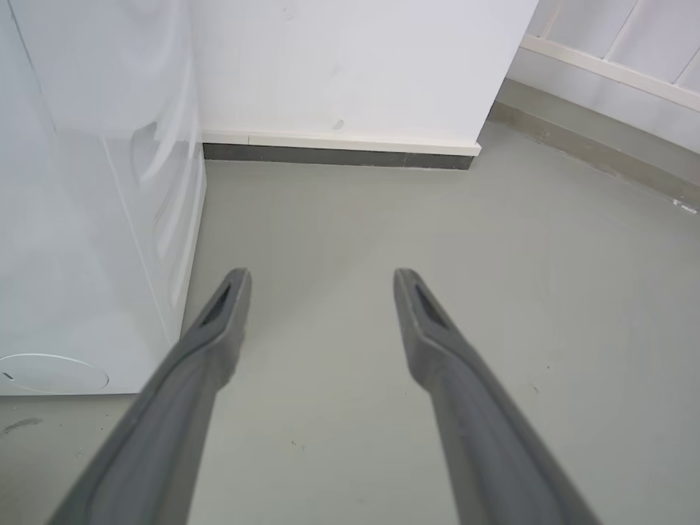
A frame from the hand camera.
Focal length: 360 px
1. Judge whether the point at x=37, y=117 lies more than 100 millimetres away from the camera. (yes/no)
yes
2. At what distance from the camera does the point at x=623, y=87 appear? Give it in mm. Roughly is fine. Spell it out.
one thousand two hundred fifty-one millimetres
3. what depth is the point at x=621, y=340 at
Give it in mm. Roughly is fine. Spell it out.
six hundred seventy-three millimetres
4. How far into the scene is the point at x=693, y=219, counting from the camera? Give it in mm. Roughly is fine. Spell it out.
one thousand seven millimetres
